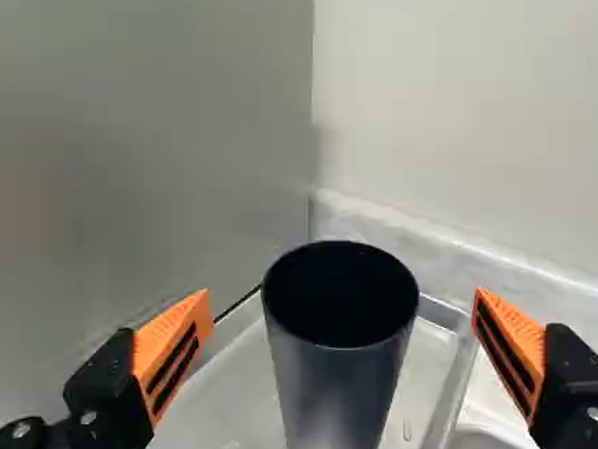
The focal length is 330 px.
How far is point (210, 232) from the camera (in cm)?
29.5
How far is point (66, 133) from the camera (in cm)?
17.5
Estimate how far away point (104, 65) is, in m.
0.180
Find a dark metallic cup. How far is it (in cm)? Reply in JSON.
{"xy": [340, 300], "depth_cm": 23.0}
